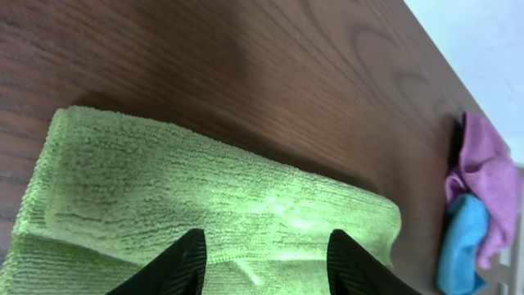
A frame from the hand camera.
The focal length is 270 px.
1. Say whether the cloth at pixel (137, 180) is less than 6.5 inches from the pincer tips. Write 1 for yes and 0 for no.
1
